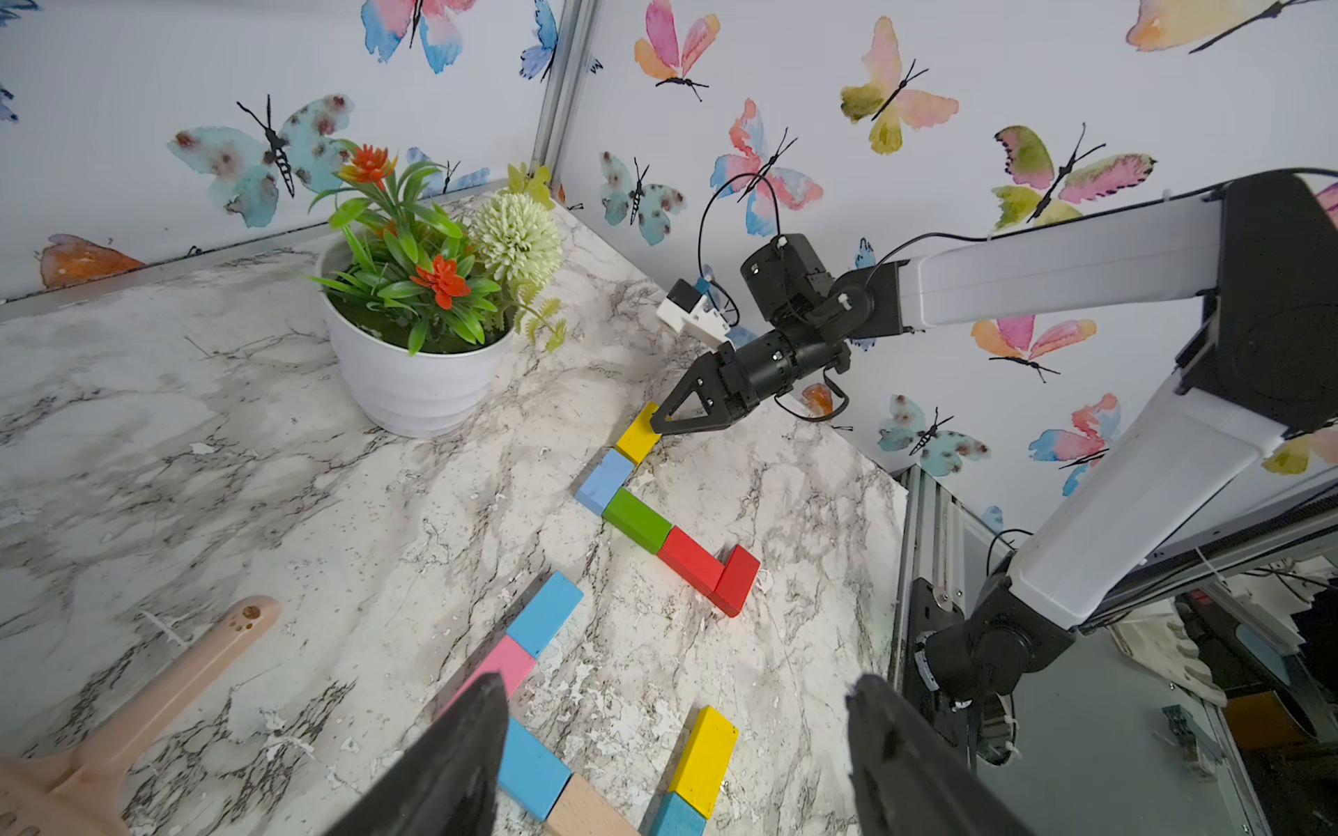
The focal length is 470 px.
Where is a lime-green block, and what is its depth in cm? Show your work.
Location: (629, 512)
Endpoints: (610, 500), (664, 541)
Span in pixels = √((664 − 610)² + (541 − 500)²) = 68 px
Actual span ≈ 6.0 cm
Depth = focal length × actual span ÷ span in pixels = 470 × 6.0 ÷ 68 = 41.5 cm
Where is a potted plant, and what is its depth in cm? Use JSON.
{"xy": [434, 285], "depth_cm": 28.9}
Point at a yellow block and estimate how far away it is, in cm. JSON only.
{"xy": [703, 764], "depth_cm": 33.8}
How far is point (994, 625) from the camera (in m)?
0.411
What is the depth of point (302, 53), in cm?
40.1
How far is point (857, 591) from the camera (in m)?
0.526
